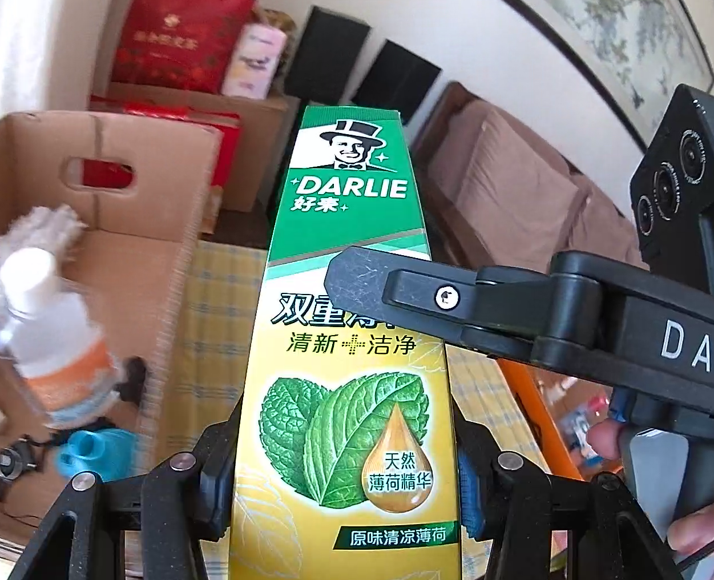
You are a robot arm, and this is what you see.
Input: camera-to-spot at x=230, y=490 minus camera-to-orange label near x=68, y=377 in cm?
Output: -7.0cm
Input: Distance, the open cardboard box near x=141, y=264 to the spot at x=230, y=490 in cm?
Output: 31.5cm
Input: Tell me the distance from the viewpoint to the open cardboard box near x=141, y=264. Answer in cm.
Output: 31.3cm
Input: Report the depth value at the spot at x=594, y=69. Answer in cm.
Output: 102.9cm
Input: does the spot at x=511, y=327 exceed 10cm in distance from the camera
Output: no
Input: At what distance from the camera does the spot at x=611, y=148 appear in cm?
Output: 134.0cm
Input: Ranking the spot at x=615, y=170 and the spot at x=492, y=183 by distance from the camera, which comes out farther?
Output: the spot at x=615, y=170
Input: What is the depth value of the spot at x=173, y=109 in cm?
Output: 50.0cm
